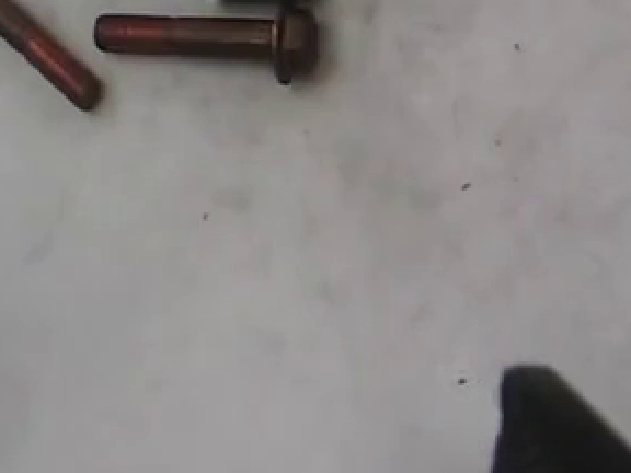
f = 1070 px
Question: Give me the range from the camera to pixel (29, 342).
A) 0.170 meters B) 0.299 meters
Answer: B)

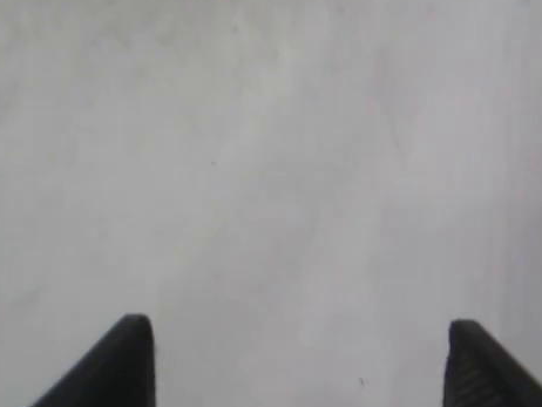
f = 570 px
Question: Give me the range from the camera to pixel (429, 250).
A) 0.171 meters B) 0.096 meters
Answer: A)

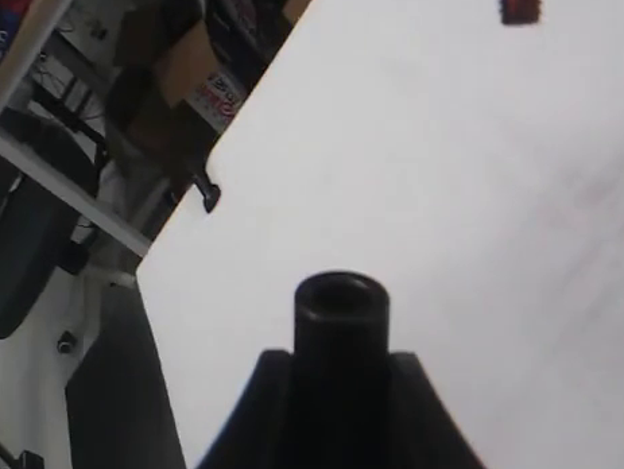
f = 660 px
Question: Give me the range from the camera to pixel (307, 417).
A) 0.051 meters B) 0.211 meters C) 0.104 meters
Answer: C)

